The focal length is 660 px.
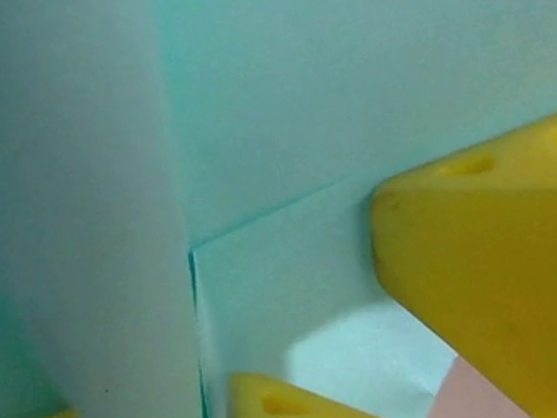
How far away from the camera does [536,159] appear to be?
70 mm

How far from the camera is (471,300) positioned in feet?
0.25

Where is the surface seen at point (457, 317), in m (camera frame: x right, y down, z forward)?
(0.021, 0.012, 0.080)

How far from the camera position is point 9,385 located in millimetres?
76

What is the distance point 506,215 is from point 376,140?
0.134 ft

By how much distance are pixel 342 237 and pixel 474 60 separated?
36mm

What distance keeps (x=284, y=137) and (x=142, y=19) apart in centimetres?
2.8

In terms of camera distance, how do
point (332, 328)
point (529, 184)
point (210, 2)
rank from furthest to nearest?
1. point (332, 328)
2. point (210, 2)
3. point (529, 184)

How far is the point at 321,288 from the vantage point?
0.11 meters

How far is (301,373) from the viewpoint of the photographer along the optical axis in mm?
110

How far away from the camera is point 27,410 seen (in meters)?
0.08

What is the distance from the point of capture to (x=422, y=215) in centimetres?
8.4

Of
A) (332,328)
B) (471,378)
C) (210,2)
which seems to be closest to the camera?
(210,2)

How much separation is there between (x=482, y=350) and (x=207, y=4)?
5.4cm

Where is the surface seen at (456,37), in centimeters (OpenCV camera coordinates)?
(2.8, -2.7, 10.6)

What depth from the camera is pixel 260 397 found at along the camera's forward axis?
0.273 ft

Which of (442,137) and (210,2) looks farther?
(442,137)

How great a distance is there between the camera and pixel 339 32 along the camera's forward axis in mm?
96

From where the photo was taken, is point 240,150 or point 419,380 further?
point 419,380

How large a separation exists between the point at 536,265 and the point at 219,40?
0.05 m

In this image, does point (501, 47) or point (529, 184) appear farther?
point (501, 47)

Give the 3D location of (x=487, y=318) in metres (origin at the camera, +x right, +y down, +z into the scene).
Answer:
(0.022, 0.012, 0.074)
